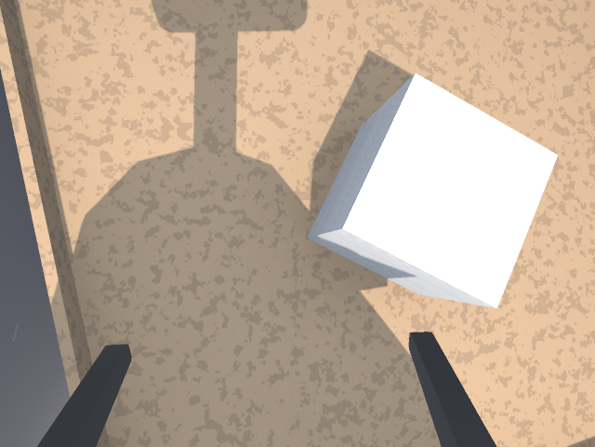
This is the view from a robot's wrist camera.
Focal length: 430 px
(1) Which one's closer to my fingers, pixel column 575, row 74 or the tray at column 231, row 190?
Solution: It's the tray at column 231, row 190.
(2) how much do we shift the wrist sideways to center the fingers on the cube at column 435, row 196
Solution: 5 centimetres right or so.
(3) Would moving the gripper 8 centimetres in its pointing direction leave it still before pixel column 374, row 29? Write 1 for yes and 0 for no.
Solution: 1
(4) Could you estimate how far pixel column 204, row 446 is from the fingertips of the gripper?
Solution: Roughly 7 centimetres.
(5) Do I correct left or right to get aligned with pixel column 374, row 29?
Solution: Going by the photo, right.
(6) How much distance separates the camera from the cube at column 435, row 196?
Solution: Depth: 13 centimetres.
